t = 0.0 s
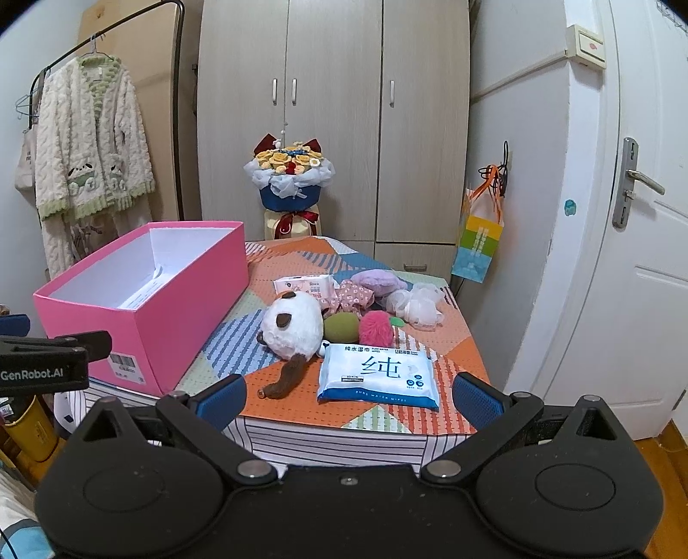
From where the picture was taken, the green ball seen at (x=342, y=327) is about 39 cm away.
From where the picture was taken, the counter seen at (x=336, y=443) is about 29 cm away.
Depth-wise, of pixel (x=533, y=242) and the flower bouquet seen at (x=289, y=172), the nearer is pixel (x=533, y=242).
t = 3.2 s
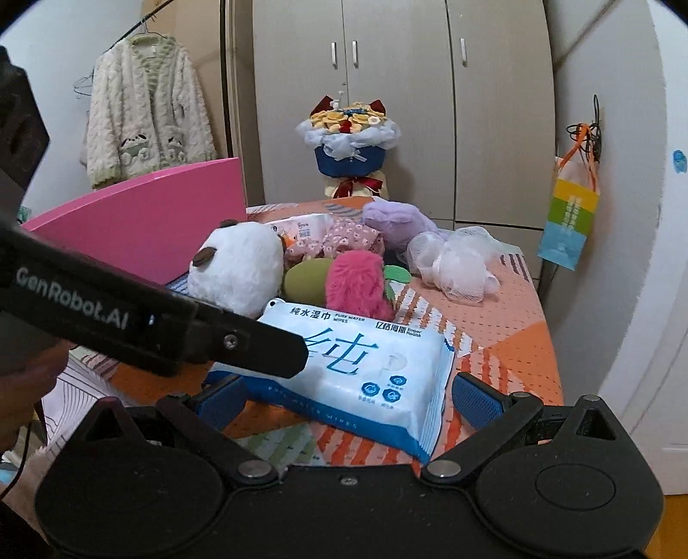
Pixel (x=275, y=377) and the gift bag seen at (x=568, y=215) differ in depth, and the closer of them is pixel (x=275, y=377).
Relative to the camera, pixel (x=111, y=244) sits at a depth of 23 cm.
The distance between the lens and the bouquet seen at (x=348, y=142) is 75 cm.
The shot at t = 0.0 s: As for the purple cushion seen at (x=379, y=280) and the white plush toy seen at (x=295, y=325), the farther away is the purple cushion.
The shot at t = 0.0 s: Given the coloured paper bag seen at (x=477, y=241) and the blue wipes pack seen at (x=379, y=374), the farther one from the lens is the coloured paper bag.
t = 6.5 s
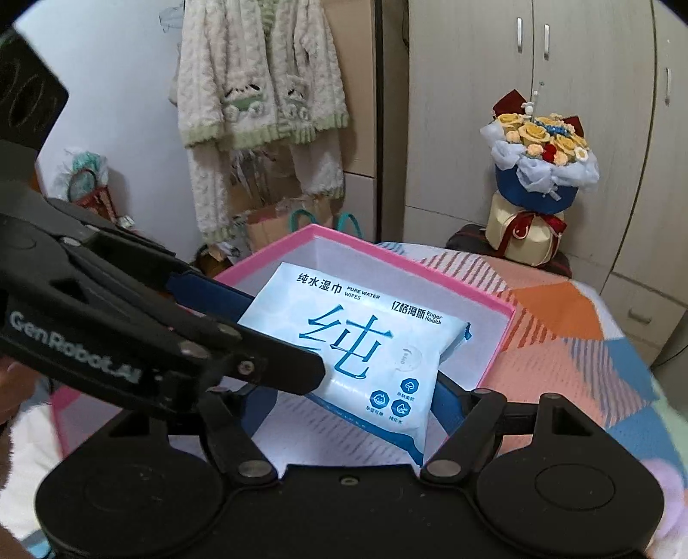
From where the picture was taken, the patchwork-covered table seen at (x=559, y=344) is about 29 cm away.
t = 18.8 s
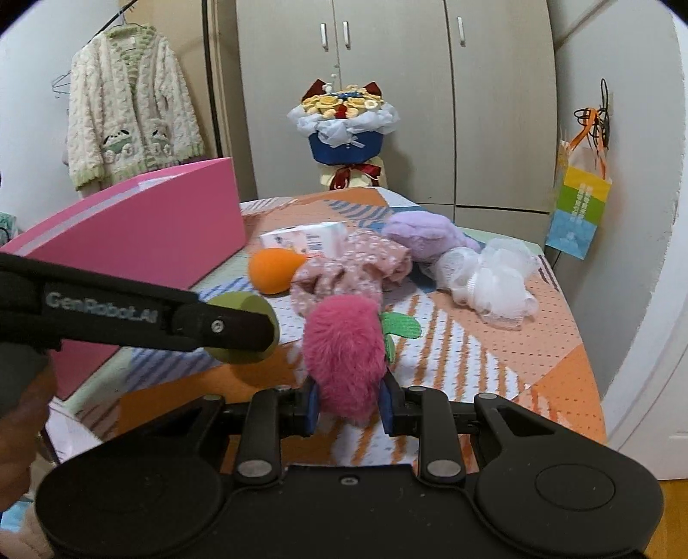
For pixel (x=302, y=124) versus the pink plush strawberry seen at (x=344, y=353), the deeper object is pixel (x=302, y=124).
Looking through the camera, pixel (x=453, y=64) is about 74 cm away.
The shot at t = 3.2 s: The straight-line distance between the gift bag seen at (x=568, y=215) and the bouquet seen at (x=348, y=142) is 56 cm.
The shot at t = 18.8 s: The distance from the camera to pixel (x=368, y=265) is 22 cm.
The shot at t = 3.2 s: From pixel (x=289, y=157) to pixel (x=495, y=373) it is 111 cm.
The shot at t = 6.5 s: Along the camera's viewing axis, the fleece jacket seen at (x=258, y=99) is 76 cm out.
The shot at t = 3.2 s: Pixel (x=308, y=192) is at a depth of 112 cm.
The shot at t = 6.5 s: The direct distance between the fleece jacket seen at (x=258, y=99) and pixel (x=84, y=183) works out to 77 cm.
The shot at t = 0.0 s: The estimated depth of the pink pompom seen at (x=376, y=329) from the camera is 36 cm.
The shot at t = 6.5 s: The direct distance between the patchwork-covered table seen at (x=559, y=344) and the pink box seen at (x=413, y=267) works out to 20 cm.
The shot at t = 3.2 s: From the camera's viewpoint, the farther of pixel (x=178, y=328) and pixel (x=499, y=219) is pixel (x=499, y=219).
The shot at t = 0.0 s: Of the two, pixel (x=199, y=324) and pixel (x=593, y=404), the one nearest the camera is pixel (x=593, y=404).
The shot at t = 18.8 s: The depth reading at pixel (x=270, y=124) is 96 cm.
